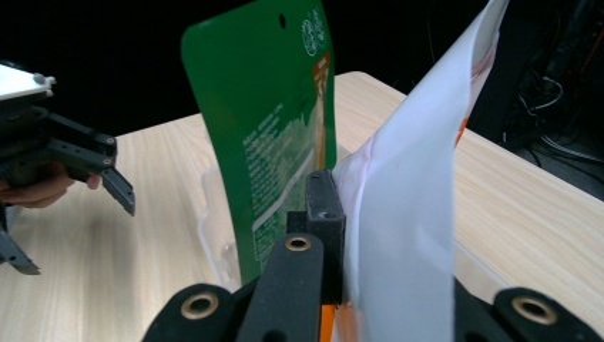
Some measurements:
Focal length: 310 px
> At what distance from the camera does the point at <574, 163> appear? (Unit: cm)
132.5
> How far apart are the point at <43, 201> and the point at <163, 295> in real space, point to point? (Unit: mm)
143
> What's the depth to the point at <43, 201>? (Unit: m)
0.287
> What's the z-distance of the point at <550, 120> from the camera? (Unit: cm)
137.7
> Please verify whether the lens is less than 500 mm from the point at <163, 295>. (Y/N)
Y.
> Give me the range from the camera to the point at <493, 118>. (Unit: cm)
124.0
